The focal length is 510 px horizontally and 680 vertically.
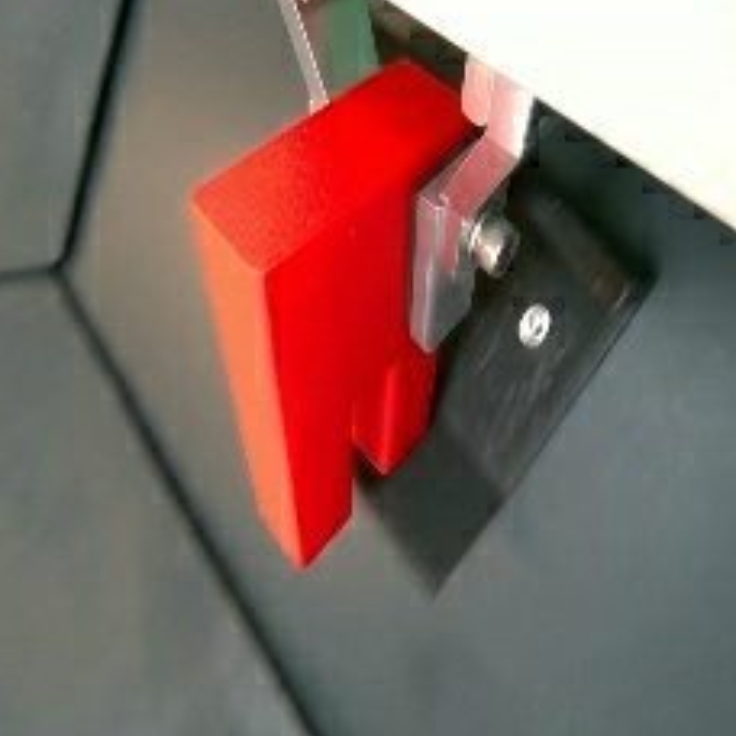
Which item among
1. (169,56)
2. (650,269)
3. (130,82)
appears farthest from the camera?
(130,82)

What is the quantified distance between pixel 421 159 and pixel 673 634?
5.92 inches

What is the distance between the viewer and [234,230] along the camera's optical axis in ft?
0.332

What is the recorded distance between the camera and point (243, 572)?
0.934ft

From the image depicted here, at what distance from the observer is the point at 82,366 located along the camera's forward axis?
0.333 m

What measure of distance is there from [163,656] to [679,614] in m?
0.245

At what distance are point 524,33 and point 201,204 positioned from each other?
6.6 centimetres

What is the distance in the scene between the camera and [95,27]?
28.9 cm

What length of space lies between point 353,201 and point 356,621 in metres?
0.183

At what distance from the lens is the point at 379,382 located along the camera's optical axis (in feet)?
0.479

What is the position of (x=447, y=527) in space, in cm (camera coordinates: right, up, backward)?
(2.9, -4.4, -18.4)

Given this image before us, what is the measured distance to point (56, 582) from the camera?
11.16 inches

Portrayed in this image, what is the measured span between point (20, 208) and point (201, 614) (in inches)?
9.13

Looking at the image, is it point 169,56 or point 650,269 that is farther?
point 169,56

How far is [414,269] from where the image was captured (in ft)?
0.409

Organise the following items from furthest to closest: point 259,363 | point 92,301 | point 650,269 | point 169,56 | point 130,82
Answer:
point 92,301, point 130,82, point 169,56, point 650,269, point 259,363

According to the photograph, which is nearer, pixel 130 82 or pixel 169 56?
pixel 169 56

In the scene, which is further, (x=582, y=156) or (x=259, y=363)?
(x=582, y=156)

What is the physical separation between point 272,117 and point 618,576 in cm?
21.0

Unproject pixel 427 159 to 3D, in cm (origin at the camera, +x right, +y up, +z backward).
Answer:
(1.3, 3.5, -11.2)

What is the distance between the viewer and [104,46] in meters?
0.293

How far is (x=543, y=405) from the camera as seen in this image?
0.179 meters

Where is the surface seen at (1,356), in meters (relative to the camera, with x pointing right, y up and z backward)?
(-0.244, 0.006, -0.336)
